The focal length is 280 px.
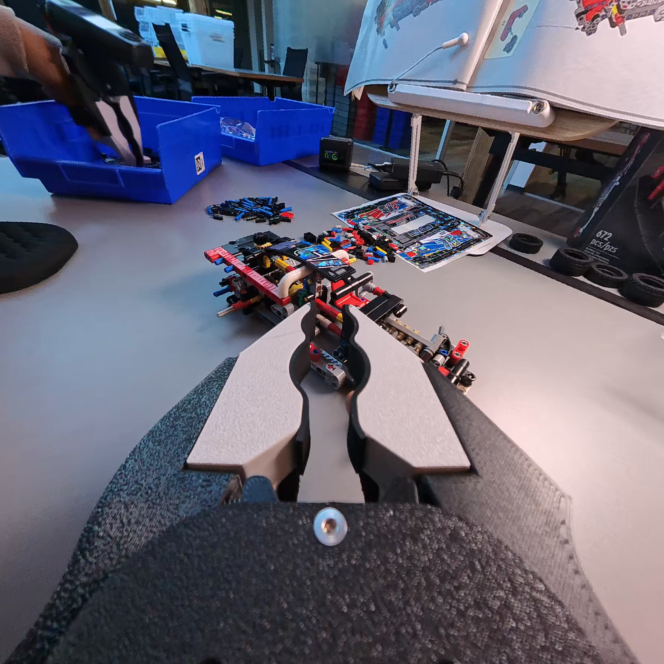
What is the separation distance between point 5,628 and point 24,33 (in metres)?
0.60

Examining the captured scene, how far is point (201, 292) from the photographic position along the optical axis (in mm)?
284

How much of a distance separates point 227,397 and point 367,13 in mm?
622

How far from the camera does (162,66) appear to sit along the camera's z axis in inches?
137.74

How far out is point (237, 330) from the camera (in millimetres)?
249

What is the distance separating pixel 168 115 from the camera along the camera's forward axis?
0.57 m

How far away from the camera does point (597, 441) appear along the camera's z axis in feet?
0.65

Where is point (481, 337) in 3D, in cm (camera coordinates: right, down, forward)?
(14.5, 0.5, 26.9)

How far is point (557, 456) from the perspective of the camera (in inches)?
7.36

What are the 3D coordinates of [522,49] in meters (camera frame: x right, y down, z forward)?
(0.204, -0.302, 0.298)

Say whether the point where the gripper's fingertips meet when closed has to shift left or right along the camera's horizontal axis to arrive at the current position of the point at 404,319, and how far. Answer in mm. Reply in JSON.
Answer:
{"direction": "right", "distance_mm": 73}

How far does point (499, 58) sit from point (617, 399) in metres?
0.38

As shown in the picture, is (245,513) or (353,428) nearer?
(245,513)

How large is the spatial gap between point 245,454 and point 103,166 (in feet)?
1.66

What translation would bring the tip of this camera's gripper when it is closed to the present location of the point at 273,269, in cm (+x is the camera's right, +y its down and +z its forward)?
(-5.2, -4.1, 9.5)

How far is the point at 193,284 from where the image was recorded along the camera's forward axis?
0.29 m

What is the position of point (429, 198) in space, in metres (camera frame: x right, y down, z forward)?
(0.202, -0.277, 0.577)

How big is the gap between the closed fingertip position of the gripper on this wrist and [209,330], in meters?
0.14

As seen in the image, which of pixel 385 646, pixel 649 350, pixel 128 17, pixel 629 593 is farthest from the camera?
pixel 128 17

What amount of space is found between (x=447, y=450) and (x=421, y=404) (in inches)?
0.56

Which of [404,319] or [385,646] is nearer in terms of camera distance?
[385,646]

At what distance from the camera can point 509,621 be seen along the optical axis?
0.04 metres

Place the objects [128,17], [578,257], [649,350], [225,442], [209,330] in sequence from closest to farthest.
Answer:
[225,442], [209,330], [649,350], [578,257], [128,17]

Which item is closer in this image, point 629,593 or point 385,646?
point 385,646

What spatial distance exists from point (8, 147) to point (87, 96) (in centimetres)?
12.4

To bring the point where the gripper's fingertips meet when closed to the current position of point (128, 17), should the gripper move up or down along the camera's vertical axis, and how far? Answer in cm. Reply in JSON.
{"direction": "up", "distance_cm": 487.0}

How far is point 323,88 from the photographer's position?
472.1cm
